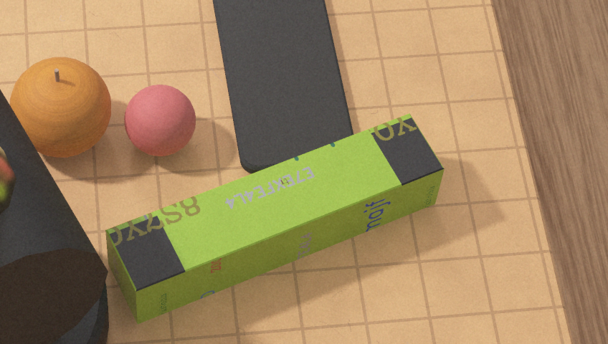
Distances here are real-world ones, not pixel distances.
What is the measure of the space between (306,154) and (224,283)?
88mm

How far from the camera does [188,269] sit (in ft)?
2.880

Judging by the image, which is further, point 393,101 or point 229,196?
point 393,101

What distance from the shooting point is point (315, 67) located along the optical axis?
0.997 m

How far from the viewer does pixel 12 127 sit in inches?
31.48

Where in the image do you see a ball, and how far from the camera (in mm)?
[160,120], 931 mm

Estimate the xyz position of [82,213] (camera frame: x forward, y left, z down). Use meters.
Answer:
(0.940, 0.131, 0.025)

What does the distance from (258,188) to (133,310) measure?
0.325 feet

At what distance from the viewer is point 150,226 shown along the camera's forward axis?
89.0 cm

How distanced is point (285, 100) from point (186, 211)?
12.1 centimetres

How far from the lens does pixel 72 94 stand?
0.920 metres

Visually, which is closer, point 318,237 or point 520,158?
point 318,237

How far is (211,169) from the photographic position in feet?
3.155

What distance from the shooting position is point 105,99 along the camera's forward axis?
936 mm

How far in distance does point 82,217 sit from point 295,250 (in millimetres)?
128

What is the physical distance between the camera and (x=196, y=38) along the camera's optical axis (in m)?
1.013

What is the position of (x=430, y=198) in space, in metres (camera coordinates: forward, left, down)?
(0.949, -0.076, 0.016)

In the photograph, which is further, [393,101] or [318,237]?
[393,101]
